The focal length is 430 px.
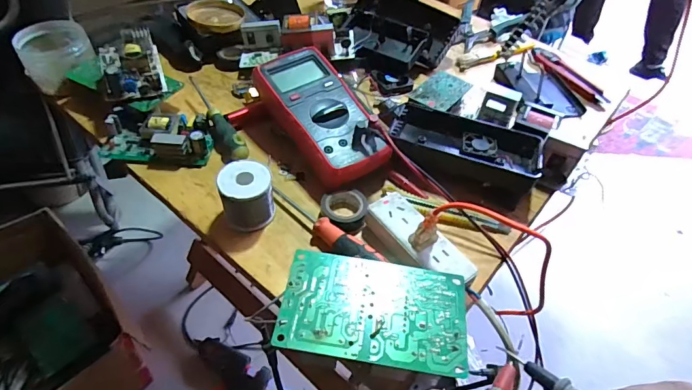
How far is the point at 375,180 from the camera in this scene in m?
0.50

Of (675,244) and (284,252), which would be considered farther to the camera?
(675,244)

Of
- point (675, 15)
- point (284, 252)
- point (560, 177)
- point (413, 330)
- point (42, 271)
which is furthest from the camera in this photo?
point (675, 15)

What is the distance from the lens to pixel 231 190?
40.5 cm

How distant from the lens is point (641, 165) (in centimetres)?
134.3

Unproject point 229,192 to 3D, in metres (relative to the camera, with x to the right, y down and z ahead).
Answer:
(-0.111, -0.002, 0.404)

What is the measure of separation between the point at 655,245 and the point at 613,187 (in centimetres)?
20.3

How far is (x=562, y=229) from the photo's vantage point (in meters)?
1.22

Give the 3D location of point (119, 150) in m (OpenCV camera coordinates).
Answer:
(-0.262, -0.052, 0.492)

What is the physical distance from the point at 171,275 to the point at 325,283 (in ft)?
2.48

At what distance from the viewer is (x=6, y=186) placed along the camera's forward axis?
46.03 inches

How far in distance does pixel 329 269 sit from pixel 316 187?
0.429 ft

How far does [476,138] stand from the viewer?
512 mm

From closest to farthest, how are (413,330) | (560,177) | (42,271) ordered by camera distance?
(413,330), (560,177), (42,271)

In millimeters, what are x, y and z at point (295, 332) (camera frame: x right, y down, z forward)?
(-39, 106, 328)

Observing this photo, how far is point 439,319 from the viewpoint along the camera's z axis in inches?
13.60

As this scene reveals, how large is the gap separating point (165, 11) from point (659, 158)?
1.48 metres

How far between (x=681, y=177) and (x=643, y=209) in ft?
0.77

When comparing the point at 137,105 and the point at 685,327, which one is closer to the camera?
the point at 137,105

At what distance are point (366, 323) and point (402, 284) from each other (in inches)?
1.87

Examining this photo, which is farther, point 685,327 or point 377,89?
point 685,327

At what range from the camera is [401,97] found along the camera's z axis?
56.0 centimetres

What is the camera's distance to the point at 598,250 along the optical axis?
3.829 feet
